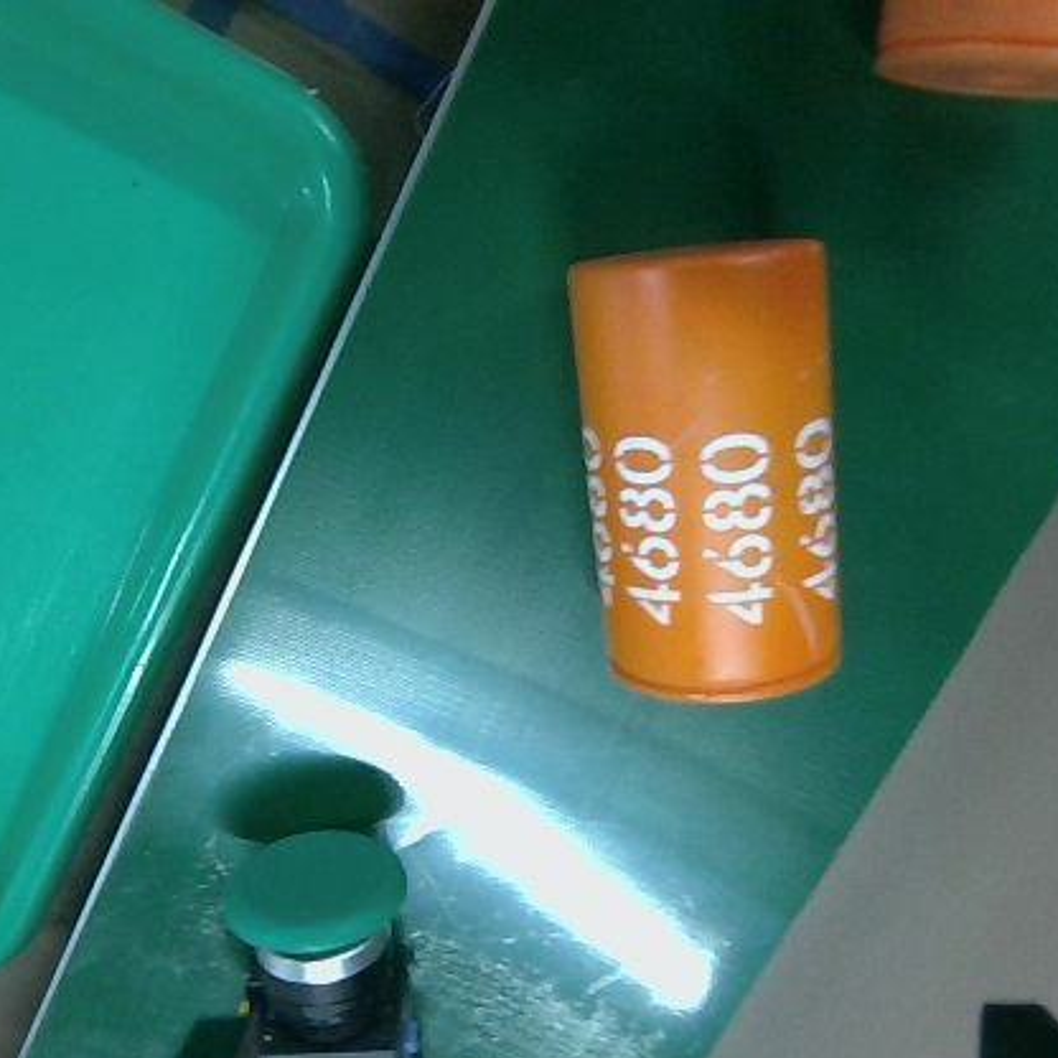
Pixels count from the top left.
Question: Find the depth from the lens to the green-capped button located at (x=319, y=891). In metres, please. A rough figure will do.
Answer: 0.25 m.

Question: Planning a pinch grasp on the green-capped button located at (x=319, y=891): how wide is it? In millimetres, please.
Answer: 37 mm.

